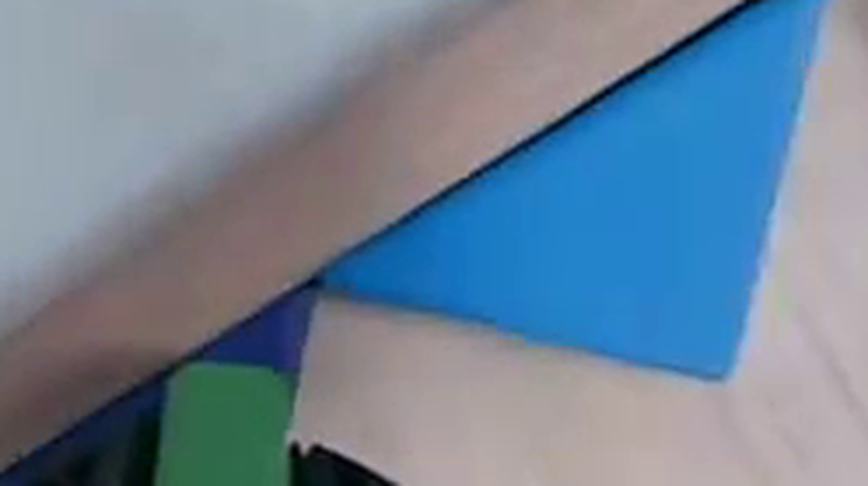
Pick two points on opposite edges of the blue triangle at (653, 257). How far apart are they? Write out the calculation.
Actual span ≈ 2.6 cm
Edges: (567, 119), (725, 371)
Apparent span = √((725 − 567)² + (371 − 119)²) = 297 px
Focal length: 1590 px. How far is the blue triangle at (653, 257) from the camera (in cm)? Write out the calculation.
Depth = focal length × actual span ÷ apparent span = 1590 × 2.6 ÷ 297 = 13.9 cm
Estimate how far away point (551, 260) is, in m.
0.141
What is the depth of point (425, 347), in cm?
14.6
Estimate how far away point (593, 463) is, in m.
0.145
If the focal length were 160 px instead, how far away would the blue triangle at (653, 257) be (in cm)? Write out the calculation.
Depth = focal length × actual span ÷ apparent span = 160 × 2.6 ÷ 297 = 1.4 cm
